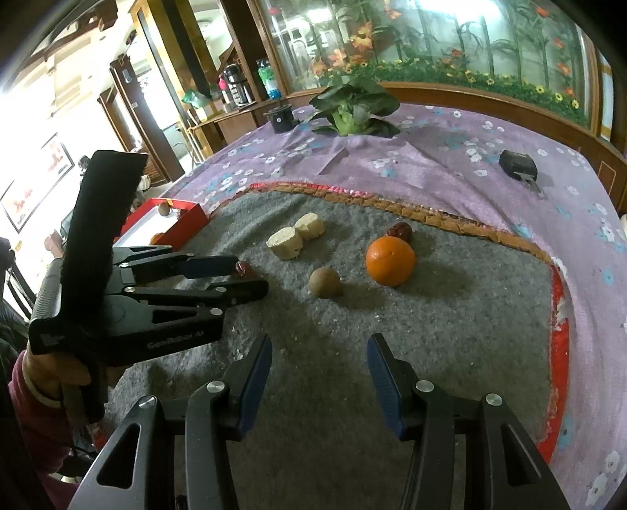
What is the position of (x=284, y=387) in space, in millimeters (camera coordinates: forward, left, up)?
(141, 20, -68)

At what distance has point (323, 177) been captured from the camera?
27.4 centimetres

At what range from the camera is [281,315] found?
6.91 inches

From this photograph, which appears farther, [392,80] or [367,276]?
[392,80]

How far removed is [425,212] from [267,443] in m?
0.218

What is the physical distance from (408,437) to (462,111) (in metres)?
0.631

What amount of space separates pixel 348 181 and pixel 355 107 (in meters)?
0.165

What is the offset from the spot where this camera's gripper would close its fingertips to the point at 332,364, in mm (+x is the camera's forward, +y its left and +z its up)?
(15, -9, -16)

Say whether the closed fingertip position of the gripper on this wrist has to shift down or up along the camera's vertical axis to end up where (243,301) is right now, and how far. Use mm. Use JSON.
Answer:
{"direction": "up", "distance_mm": 20}

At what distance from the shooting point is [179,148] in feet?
11.063

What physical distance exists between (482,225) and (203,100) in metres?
2.200

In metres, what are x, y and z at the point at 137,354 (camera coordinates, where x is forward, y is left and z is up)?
(0.090, 0.087, -0.037)

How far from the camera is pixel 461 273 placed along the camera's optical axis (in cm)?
15.6

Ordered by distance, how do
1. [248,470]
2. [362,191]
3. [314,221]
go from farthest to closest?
[362,191]
[314,221]
[248,470]

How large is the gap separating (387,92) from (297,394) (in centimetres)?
41.9

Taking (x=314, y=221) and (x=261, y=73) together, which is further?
(x=261, y=73)

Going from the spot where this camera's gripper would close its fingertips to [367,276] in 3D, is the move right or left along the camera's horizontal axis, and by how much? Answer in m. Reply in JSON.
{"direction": "right", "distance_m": 0.037}

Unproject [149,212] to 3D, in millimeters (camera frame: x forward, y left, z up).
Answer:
(408, 352, 140)

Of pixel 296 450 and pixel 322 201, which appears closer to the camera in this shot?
pixel 296 450

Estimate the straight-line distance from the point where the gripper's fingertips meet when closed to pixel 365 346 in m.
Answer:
0.035

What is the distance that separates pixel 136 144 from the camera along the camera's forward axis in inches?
112.26

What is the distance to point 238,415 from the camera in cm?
6.6

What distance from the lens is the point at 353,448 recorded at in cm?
10.8

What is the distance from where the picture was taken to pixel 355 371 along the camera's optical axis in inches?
5.40

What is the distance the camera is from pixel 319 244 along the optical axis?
0.690ft

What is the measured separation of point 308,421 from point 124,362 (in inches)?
4.18

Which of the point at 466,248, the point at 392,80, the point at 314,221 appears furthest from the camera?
the point at 392,80
